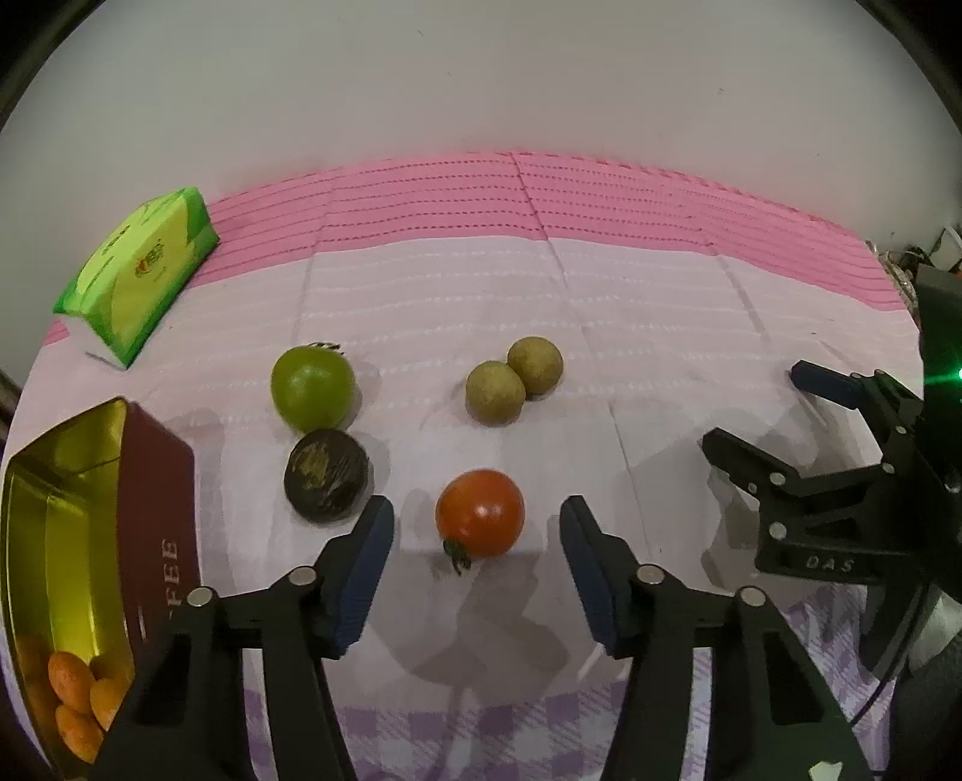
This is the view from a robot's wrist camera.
Question: the red tomato at (479, 513) how wide
Reply in plain English.
Answer: Roughly 30 millimetres.

Question: How far into the scene is the red tomato at (479, 513), counting from the camera? Reply in plain English.
Answer: 116 millimetres.

Question: What distance is the dark fruit at (325, 478) from the camera at? Reply in plain English.
Answer: The dark fruit at (325, 478) sits about 123 millimetres away.

